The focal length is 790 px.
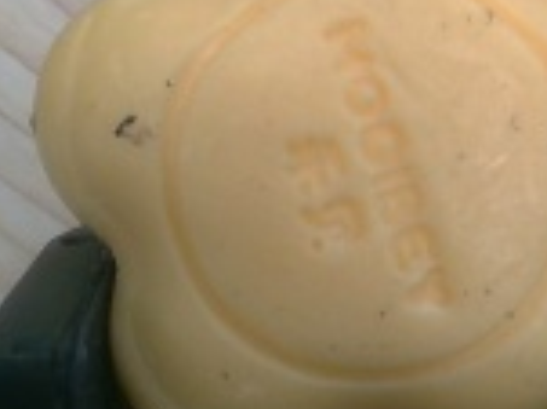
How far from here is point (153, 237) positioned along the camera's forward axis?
67 millimetres

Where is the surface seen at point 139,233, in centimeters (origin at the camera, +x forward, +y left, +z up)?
(6.7, 1.1, -0.3)

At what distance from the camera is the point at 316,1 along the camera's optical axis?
6.1 cm

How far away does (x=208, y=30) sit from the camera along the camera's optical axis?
0.063 meters

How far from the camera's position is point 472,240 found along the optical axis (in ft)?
0.203

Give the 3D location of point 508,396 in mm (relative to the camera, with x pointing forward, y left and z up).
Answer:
(66, -20, -16)

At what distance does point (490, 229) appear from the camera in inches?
2.43

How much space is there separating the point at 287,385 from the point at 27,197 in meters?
0.086

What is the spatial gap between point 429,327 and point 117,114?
0.100ft

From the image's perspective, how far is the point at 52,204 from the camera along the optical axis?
0.454ft

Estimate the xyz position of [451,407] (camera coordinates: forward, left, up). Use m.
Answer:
(0.066, -0.015, -0.017)

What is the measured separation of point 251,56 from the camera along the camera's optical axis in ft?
0.203

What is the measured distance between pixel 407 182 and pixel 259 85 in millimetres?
14

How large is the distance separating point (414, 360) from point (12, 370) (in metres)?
0.034

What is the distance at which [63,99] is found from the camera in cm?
6.7

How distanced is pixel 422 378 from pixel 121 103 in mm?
33

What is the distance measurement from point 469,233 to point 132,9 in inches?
1.30

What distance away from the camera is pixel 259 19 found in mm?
62
